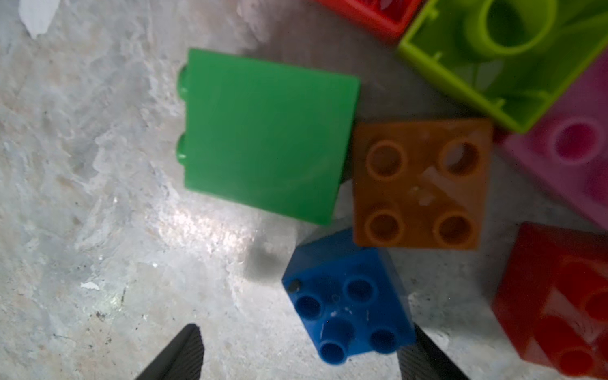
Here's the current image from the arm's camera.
**Question:** Say the depth of the surface at (535,359). (in mm) A rough figure will do. Format: JSON
**Answer:** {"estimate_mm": 82}

**Question:** As seen in the photo, which lies farther from the camera: the surface at (504,243) or the surface at (191,95)? Format: JSON
**Answer:** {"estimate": "surface at (504,243)"}

**Question:** What distance separates the surface at (153,78) from the camera (mm)? A rough figure will do. Format: JSON
**Answer:** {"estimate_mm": 95}

**Question:** Which has the lower depth value, the surface at (563,264) or the surface at (123,252)? Format: JSON
**Answer:** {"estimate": "surface at (563,264)"}

**Question:** Could you estimate how far the surface at (212,108) is from the camera (mm)? A rough figure will do. Format: JSON
**Answer:** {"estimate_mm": 62}

